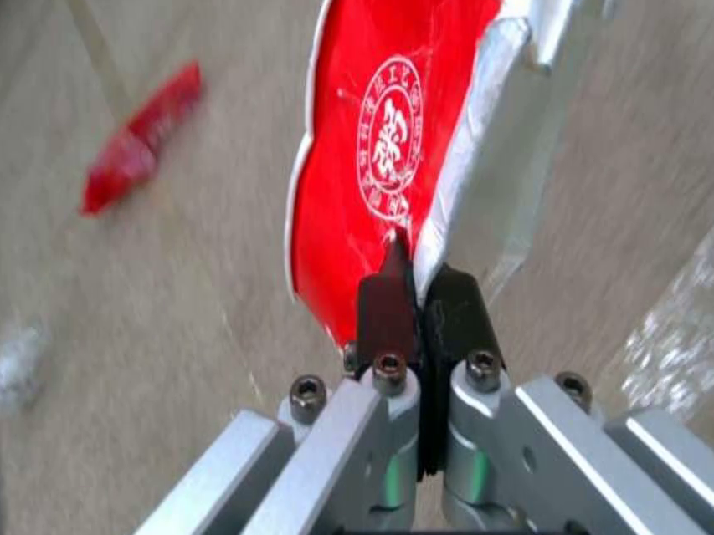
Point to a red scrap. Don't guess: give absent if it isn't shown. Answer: (139, 140)
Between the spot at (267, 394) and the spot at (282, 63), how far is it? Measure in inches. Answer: 10.9 inches.
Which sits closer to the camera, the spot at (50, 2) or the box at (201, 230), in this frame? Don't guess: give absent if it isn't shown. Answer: absent
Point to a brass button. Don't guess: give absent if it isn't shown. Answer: absent
